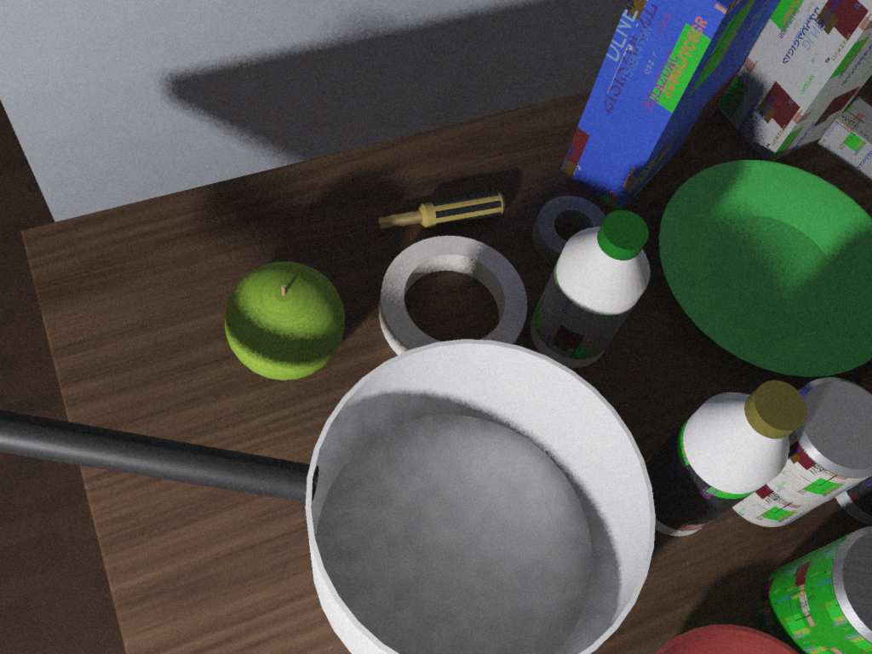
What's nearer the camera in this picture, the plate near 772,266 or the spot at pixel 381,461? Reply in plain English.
The spot at pixel 381,461.

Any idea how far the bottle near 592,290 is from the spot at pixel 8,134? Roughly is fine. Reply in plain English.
Roughly 1302 mm in a straight line.

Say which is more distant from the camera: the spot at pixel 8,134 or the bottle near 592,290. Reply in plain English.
It would be the spot at pixel 8,134.

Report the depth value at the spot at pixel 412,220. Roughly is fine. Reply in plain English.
I'd estimate 718 mm.

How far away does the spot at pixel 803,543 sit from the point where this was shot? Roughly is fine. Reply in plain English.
Maybe 649 mm.

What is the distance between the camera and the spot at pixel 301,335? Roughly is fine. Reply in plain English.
601 mm from the camera.

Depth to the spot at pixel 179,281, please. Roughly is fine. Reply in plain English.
I'd say 683 mm.

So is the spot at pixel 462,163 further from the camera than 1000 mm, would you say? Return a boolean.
False

